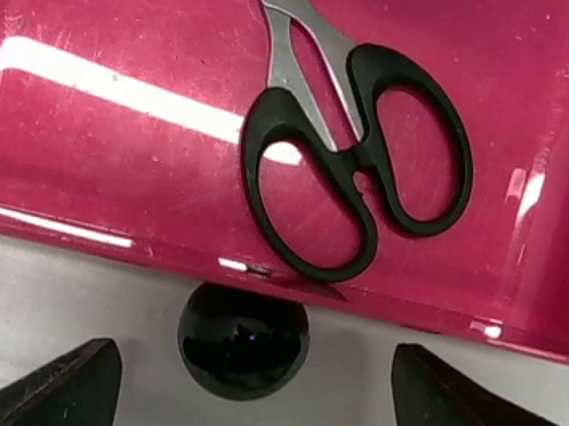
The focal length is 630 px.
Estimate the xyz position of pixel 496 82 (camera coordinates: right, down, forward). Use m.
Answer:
(0.058, -0.035, 0.176)

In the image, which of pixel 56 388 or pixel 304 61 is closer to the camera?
pixel 56 388

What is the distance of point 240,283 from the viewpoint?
0.132 m

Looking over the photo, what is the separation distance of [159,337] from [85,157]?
0.050 m

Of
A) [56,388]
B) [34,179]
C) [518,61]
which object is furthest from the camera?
[518,61]

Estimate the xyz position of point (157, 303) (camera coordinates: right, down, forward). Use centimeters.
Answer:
(-3.3, 2.4, 16.3)

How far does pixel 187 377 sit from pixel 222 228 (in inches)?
1.60

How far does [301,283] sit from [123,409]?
0.188 feet

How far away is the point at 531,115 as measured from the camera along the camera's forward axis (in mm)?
177

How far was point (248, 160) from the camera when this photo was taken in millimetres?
160

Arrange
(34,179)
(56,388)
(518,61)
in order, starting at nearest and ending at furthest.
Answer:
1. (56,388)
2. (34,179)
3. (518,61)

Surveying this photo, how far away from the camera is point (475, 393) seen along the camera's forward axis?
10.5 cm

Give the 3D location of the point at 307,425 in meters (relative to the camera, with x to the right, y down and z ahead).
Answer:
(0.006, 0.059, 0.168)

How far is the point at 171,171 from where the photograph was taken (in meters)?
0.161

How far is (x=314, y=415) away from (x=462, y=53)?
0.107 meters

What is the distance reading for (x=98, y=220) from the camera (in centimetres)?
15.7

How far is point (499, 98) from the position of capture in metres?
0.176

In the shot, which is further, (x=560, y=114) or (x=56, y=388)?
(x=560, y=114)

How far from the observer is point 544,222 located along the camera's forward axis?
0.175 m

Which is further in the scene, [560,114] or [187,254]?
[560,114]

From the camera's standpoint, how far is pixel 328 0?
0.168 metres

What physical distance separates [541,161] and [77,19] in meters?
0.128

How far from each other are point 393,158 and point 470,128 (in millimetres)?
24
